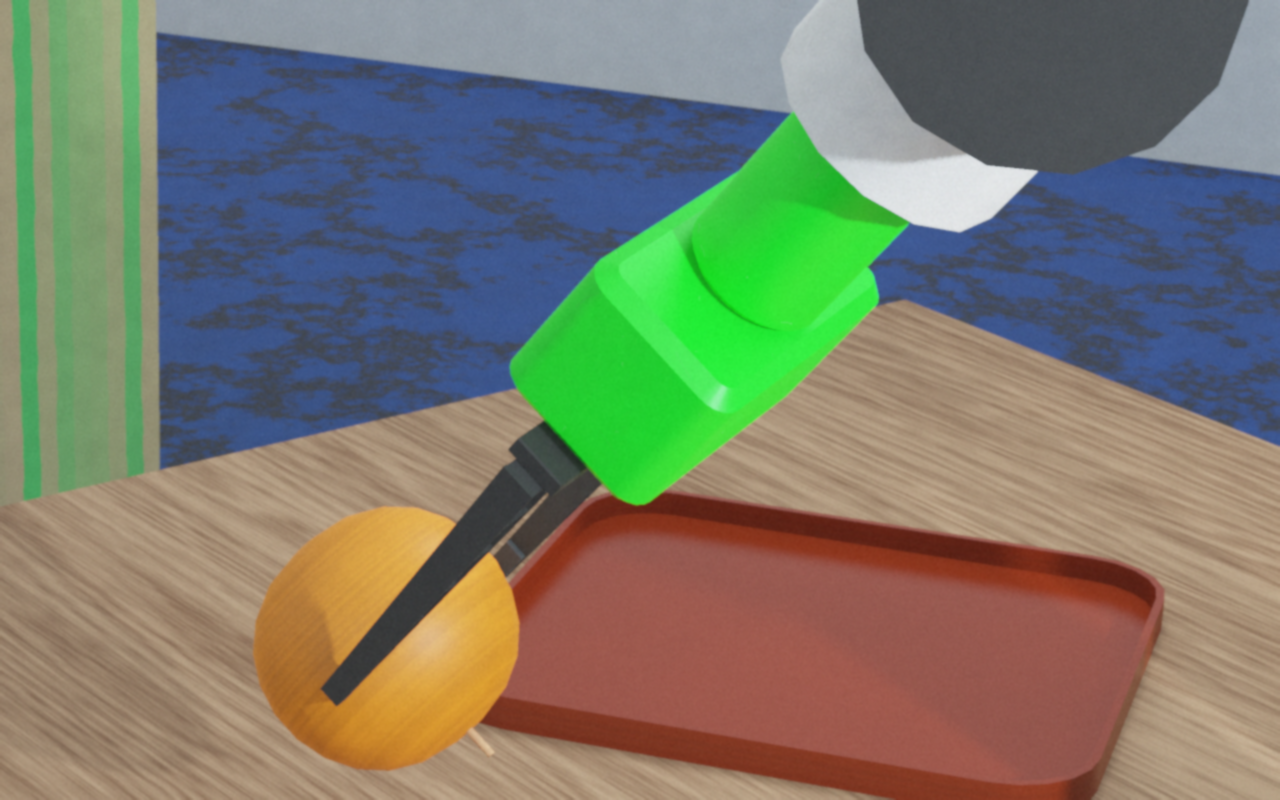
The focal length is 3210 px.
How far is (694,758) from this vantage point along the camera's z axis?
3.599 ft

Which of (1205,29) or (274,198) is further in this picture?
(274,198)

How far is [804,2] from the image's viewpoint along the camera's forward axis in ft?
14.255

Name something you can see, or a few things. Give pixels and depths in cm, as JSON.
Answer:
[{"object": "tray", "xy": [829, 649], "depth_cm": 118.4}]

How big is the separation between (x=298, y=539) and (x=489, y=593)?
320 mm

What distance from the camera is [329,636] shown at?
942 mm

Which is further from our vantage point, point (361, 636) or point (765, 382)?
point (361, 636)

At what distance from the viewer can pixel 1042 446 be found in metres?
1.401

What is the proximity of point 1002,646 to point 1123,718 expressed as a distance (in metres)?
0.070

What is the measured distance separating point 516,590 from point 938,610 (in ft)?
0.528

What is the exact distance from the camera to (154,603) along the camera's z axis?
3.948 ft

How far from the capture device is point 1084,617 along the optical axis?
1.221 metres

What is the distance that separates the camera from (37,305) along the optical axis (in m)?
2.526

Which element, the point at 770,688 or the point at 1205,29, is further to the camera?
the point at 770,688

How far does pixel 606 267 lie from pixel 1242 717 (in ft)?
1.370

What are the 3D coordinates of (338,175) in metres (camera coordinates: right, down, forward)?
(-0.377, -0.281, 4.020)

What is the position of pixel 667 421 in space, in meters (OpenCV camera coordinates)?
(0.007, 0.006, 0.833)

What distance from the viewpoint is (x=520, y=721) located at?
3.651 ft
